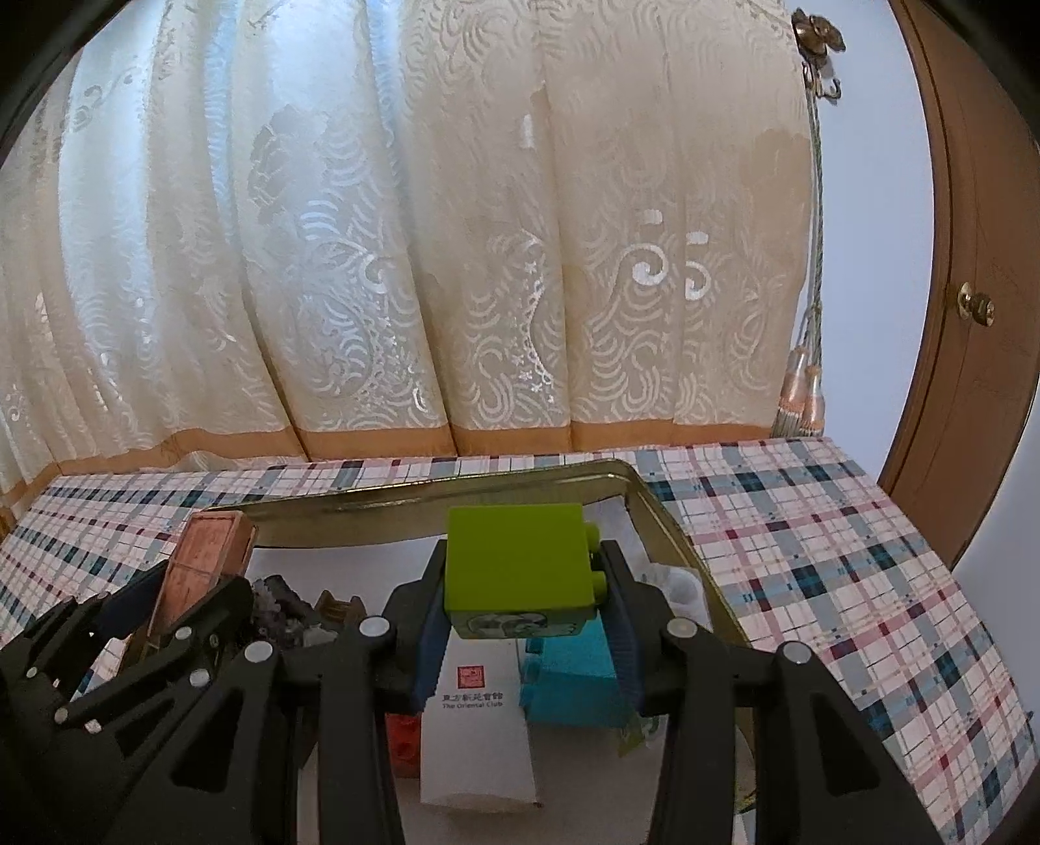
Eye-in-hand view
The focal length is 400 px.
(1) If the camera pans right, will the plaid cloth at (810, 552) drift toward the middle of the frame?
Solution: Yes.
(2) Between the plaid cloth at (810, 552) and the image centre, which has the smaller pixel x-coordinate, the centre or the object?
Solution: The centre.
